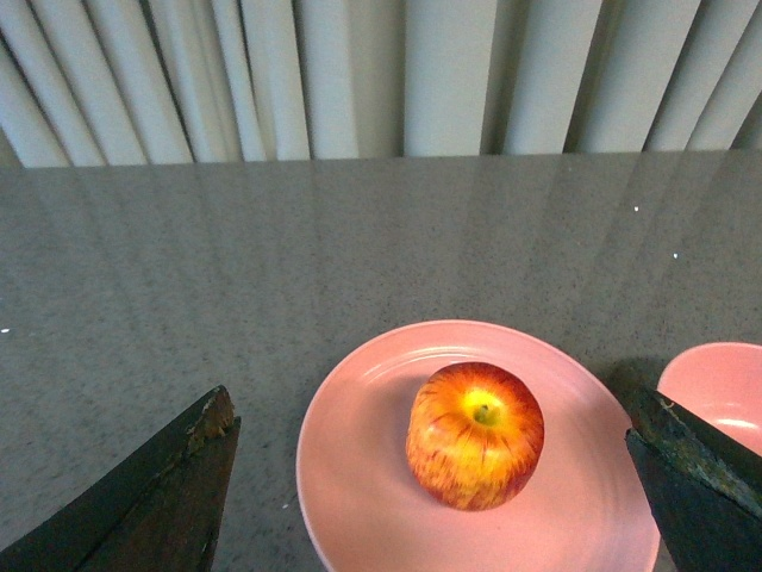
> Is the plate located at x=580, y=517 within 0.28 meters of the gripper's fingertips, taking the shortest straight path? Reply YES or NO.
YES
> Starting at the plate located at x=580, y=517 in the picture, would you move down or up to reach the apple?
up
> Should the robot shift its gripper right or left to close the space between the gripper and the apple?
right
